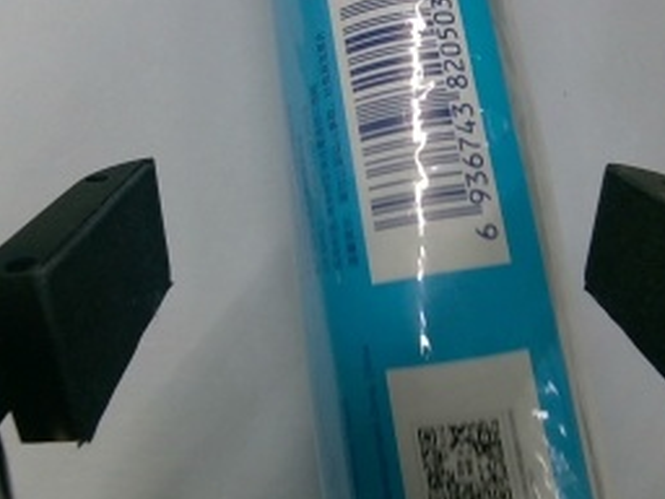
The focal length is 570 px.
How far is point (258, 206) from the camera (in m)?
0.164
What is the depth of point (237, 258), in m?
0.161
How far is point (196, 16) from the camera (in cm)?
17.7
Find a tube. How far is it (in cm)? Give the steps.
Position in the image: (411, 209)
Endpoints: (304, 221), (528, 196)
Span in pixels = sqrt((528 - 304)^2 + (221 - 196)^2) = 225 px
Actual span ≈ 4.5 cm
Distance = focal length * actual span / span in pixels = 570 * 4.5 / 225 = 11.4 cm
